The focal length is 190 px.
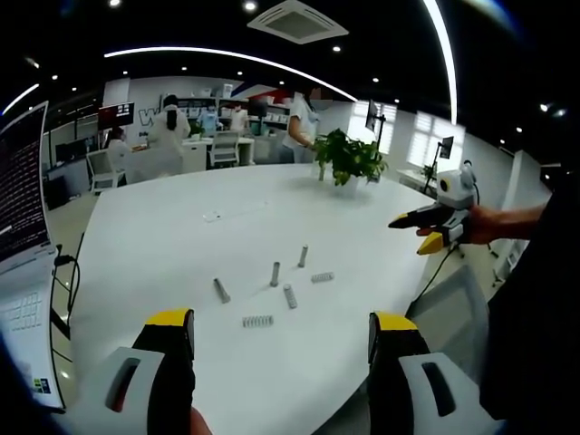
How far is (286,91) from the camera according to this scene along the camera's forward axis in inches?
220.08

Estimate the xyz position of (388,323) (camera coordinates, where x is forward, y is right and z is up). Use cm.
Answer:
(8.4, 5.6, -5.4)

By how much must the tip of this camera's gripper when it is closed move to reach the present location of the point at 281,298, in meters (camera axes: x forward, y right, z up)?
(0.239, -0.011, -0.083)

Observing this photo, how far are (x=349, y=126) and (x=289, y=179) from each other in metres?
5.66

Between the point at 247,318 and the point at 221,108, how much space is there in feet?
19.88

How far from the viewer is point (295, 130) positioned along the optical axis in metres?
1.52

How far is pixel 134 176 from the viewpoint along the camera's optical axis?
2.942 ft

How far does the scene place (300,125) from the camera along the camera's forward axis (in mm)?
1512

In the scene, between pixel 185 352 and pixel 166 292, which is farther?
pixel 166 292

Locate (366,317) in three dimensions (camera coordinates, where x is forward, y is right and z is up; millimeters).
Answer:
(326, 161, -183)

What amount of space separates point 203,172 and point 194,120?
4831mm

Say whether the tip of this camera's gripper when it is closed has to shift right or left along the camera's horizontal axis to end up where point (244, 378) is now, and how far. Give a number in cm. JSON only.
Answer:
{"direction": "left", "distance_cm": 6.2}

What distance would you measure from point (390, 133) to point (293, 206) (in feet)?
18.78

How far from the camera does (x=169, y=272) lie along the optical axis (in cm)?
35.7

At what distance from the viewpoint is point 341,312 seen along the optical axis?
1.104 feet

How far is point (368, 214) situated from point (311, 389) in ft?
2.42

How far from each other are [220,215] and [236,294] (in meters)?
0.34

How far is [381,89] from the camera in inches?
158.99

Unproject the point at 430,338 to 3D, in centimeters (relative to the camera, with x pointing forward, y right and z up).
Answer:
(24.5, 28.5, -22.1)

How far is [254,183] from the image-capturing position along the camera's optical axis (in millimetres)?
954

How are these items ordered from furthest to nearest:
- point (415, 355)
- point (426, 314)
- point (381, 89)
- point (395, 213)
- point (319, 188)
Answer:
point (381, 89) > point (319, 188) > point (395, 213) > point (426, 314) > point (415, 355)

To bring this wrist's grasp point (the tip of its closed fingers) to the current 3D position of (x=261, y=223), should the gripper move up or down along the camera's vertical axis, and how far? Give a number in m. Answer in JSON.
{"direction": "up", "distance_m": 0.066}

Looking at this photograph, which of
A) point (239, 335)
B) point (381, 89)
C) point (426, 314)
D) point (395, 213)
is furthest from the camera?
point (381, 89)

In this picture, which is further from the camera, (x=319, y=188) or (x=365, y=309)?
(x=319, y=188)

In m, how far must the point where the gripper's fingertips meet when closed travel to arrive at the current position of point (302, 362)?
0.20

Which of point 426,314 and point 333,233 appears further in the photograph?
point 333,233

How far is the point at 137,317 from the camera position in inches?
9.43
